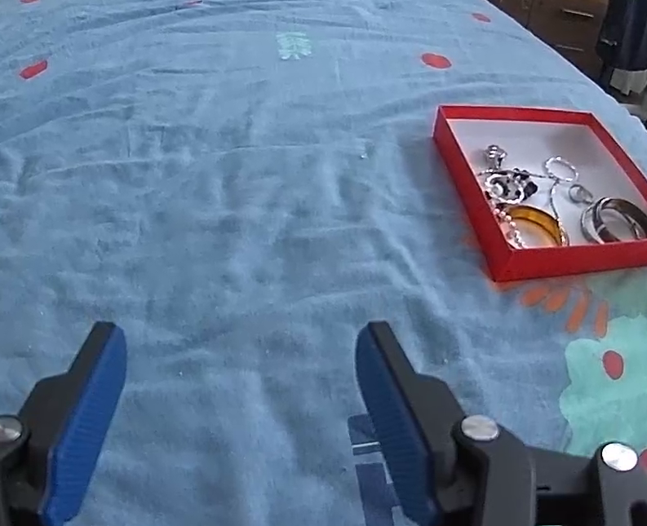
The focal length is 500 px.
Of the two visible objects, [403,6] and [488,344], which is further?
[403,6]

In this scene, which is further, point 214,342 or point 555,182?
point 555,182

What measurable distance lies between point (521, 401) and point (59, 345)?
310 mm

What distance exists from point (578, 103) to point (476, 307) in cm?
42.6

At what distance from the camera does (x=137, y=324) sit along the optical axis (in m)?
0.322

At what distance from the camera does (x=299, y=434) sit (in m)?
0.286

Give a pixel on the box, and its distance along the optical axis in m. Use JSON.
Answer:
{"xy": [587, 261], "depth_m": 0.382}

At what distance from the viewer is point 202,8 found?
2.334 feet

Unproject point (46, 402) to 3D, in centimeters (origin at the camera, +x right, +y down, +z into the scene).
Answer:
(-4.9, 2.7, 7.9)

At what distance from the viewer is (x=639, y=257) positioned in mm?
390

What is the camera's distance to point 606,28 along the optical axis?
1.522 meters

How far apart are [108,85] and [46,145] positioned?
0.126 meters

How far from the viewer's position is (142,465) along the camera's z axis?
0.843ft

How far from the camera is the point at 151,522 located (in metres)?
0.237

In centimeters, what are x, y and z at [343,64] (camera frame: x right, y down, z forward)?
(3.2, -25.4, 61.4)

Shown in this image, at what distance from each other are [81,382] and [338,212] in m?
0.331

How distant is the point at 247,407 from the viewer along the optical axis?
292mm

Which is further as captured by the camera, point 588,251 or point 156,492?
point 588,251
